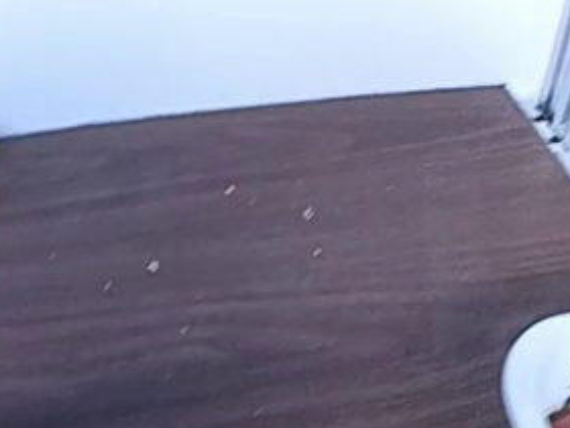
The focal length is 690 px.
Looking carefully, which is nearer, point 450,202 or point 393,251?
point 393,251

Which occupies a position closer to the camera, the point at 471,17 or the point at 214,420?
the point at 214,420

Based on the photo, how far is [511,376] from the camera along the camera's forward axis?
26.8cm

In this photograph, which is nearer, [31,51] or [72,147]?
[31,51]

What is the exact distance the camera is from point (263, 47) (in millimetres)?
531

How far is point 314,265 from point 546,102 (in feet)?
1.032

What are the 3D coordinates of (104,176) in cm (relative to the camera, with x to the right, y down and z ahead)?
(-13.3, -2.8, 49.8)

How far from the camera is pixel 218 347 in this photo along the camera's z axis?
39.6cm

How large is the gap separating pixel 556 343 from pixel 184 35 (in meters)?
0.353

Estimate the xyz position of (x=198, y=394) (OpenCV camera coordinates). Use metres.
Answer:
(-0.047, 0.100, 0.373)

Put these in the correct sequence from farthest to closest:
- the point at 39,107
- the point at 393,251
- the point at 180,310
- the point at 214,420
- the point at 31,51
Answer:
the point at 39,107
the point at 31,51
the point at 393,251
the point at 180,310
the point at 214,420

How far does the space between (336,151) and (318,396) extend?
0.212m

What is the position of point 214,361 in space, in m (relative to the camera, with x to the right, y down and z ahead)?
(-0.039, 0.084, 0.389)

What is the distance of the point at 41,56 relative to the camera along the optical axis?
0.490 meters

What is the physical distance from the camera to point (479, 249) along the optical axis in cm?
46.3

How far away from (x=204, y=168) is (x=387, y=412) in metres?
0.231

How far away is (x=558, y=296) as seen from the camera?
43.6 centimetres

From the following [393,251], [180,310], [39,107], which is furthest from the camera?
[39,107]

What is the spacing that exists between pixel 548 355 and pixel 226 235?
242mm

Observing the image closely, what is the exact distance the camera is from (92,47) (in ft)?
1.631

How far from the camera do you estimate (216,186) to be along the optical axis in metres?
0.493

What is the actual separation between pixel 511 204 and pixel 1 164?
38.9cm

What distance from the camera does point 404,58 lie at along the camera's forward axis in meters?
0.564
